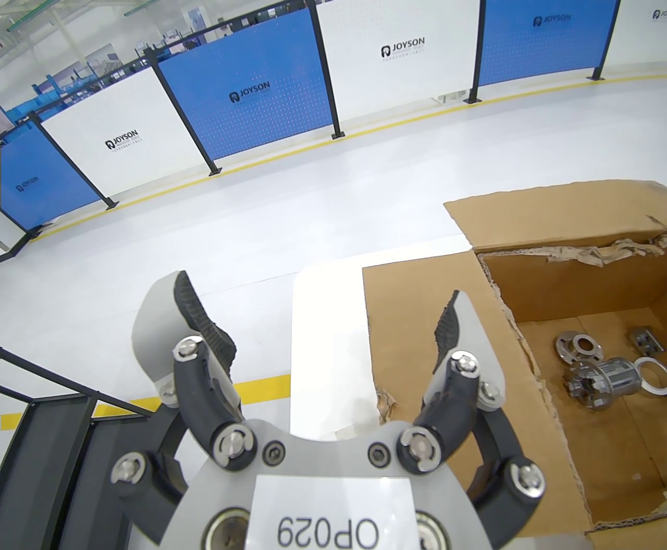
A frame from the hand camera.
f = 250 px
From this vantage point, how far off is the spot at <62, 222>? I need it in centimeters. Looks like 294.3 cm.
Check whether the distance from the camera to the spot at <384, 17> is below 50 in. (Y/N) N
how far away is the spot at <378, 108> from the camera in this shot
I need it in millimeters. Depth: 2512 mm.
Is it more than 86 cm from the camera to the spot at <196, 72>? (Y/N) Y
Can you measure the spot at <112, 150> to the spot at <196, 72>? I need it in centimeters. The distance is about 126.3 cm.
